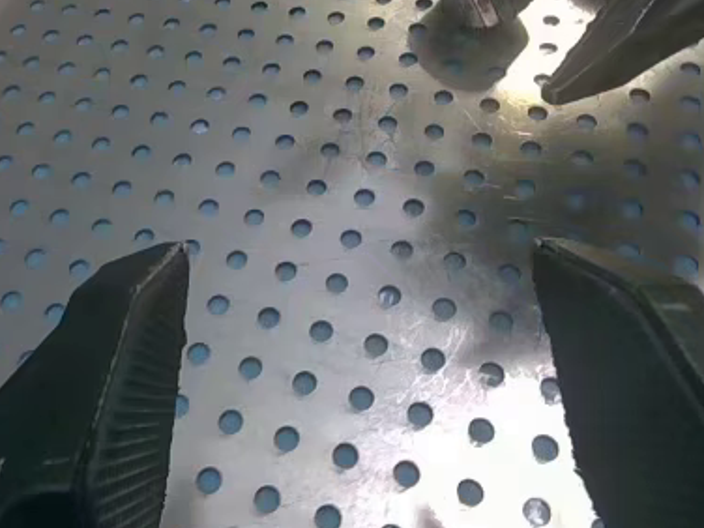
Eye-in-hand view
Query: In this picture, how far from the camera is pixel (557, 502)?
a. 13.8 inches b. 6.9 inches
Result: b
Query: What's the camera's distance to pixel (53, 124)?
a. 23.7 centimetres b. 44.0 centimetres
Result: a
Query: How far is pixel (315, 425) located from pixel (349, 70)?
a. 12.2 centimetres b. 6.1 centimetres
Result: a
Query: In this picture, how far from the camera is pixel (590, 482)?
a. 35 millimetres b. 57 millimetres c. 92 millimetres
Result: c
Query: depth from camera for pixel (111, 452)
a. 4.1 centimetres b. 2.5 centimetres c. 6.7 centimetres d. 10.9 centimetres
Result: c
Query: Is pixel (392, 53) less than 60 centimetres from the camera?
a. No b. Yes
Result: b
